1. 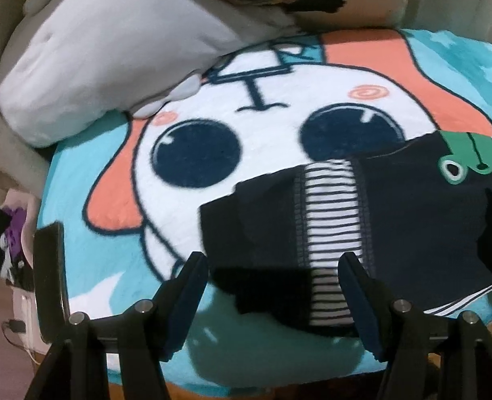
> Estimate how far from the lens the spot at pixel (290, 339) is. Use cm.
17.0 centimetres
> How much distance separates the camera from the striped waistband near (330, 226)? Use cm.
17.1 centimetres
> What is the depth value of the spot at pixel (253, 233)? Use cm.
17.2 centimetres
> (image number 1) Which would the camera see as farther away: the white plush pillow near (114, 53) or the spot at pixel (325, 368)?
the white plush pillow near (114, 53)
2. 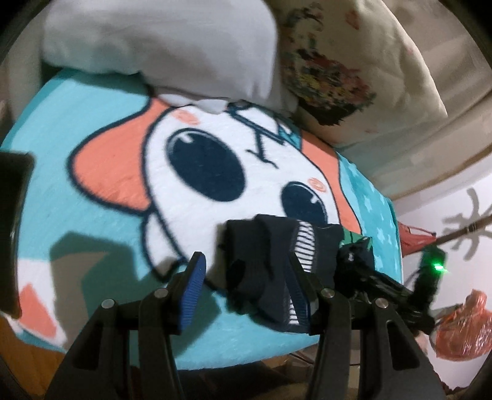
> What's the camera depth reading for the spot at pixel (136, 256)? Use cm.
13.8 centimetres
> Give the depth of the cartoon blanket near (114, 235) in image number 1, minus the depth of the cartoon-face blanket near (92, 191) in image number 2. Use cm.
10.6 centimetres
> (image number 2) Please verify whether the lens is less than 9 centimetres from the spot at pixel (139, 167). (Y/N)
N
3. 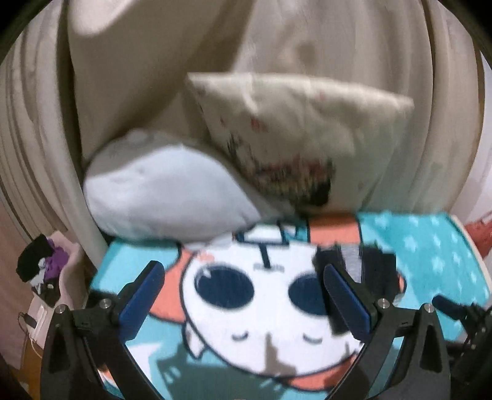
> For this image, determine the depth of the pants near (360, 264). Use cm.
26.2 centimetres
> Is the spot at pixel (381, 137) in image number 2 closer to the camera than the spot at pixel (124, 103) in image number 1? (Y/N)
N
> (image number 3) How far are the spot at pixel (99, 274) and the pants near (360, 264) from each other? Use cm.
49.8 centimetres
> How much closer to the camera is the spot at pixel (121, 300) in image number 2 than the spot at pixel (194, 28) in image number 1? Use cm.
10.8 centimetres
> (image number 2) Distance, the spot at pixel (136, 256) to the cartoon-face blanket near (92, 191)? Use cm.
7.2 centimetres
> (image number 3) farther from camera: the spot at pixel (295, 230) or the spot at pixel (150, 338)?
the spot at pixel (295, 230)
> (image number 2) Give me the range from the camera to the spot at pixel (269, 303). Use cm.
16.3 centimetres
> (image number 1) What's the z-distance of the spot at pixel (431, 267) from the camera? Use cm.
14.5 centimetres
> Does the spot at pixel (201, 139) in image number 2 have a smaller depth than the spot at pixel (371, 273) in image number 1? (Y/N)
N
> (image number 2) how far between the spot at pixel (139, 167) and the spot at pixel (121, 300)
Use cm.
12.3 centimetres
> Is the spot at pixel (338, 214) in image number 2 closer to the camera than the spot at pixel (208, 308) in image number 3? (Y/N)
N
